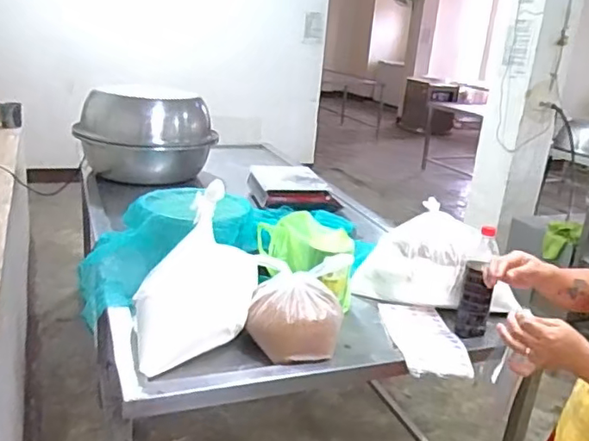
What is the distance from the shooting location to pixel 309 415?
2.316 m

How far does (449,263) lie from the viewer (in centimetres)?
143.4

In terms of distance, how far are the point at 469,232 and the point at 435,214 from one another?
11.2cm

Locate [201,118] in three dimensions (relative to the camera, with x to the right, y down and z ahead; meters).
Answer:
(-0.389, -0.427, 2.400)

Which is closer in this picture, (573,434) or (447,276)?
(573,434)

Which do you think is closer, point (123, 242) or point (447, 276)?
point (447, 276)

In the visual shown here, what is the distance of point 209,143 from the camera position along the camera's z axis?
247.3 cm

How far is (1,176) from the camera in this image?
2.257 metres

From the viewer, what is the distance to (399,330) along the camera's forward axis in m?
1.387

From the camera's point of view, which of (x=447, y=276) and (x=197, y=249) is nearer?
(x=197, y=249)

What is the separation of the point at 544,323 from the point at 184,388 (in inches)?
25.98

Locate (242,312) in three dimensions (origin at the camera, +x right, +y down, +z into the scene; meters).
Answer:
(-0.113, 0.200, 1.252)

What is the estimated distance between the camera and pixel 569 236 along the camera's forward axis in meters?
2.600

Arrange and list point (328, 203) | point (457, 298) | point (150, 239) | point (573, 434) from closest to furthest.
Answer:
point (573, 434), point (457, 298), point (150, 239), point (328, 203)

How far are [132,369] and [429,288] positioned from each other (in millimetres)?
754

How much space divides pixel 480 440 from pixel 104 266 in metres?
1.563

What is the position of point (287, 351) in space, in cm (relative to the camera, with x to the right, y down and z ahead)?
(-1.4, 27.5, 120.1)

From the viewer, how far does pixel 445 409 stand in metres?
2.372

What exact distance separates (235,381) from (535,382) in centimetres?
79.6

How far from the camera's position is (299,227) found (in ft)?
4.831

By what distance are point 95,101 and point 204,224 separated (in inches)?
52.46

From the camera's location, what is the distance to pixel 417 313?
4.912 ft

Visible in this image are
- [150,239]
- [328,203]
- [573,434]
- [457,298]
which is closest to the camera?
[573,434]
